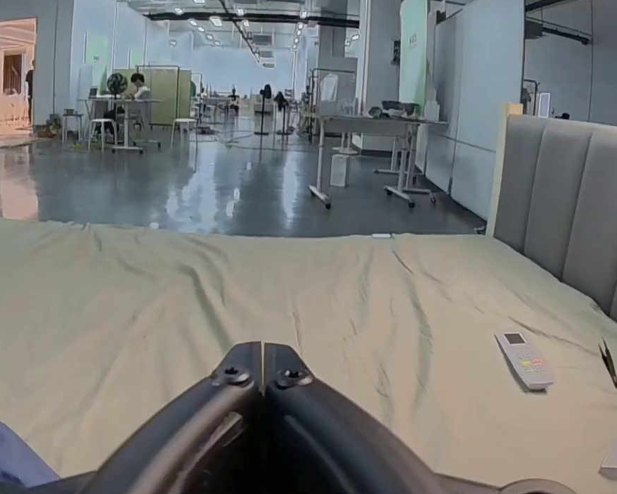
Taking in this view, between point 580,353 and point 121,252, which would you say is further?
point 121,252

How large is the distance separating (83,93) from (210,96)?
2.372 meters

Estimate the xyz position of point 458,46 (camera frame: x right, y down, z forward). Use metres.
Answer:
(1.440, -1.786, 3.218)

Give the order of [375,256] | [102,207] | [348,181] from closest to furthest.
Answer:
1. [375,256]
2. [102,207]
3. [348,181]

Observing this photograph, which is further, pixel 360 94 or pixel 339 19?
pixel 339 19

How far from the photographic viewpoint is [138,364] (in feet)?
1.626

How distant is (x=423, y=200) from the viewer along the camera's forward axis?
3.616 m

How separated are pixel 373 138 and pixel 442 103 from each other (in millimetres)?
2068

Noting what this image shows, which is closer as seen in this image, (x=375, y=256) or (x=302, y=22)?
(x=375, y=256)

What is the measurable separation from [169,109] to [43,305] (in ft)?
21.751

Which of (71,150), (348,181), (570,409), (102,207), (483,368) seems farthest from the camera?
(71,150)

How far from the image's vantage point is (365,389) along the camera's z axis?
19.75 inches

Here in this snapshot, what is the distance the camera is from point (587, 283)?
71.4 cm

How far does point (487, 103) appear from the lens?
2777mm

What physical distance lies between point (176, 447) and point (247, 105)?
745.5 cm

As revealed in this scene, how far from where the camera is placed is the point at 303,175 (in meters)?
4.288

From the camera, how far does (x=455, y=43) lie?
3275 mm

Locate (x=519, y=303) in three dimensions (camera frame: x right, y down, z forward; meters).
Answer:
(0.415, 0.124, 0.725)

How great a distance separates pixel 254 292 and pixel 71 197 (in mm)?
3041

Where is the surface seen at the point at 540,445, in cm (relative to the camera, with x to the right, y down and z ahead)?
(27.6, 24.5, 39.7)

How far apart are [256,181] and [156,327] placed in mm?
3459

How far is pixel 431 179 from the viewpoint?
158.77 inches

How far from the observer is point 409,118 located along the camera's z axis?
3.239 meters
